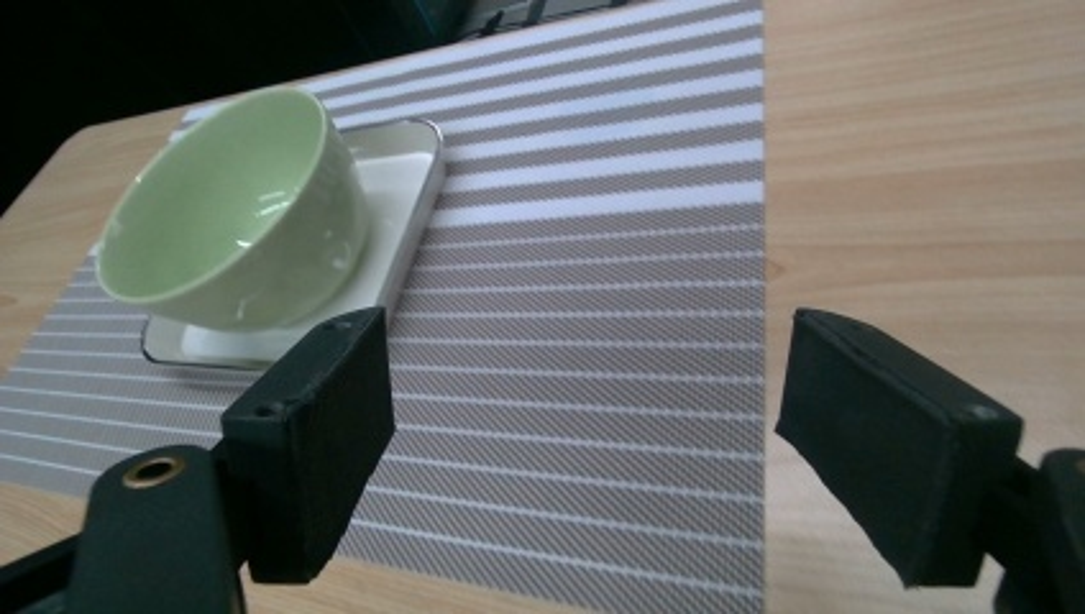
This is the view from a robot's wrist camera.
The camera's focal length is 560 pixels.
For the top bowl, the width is 10.3 centimetres.
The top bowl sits 30.2 centimetres from the camera.
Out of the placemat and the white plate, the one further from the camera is the white plate.
